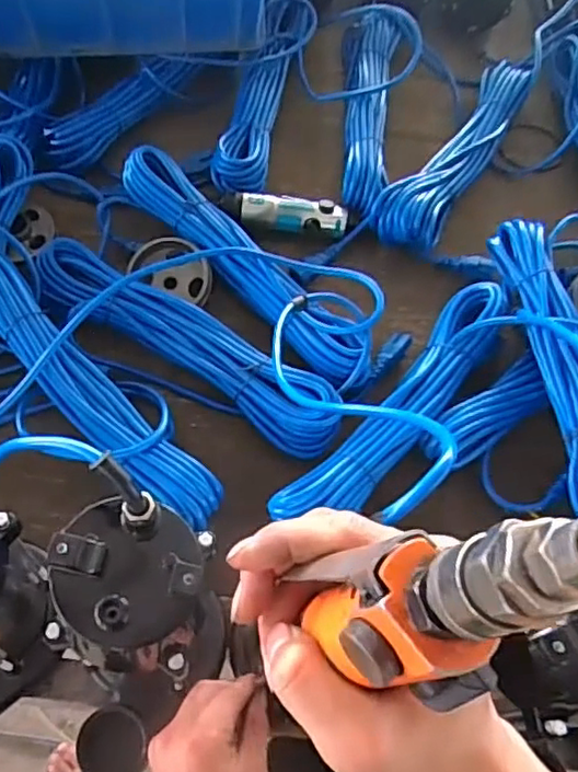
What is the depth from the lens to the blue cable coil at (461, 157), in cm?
81.7
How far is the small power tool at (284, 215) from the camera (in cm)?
76.9
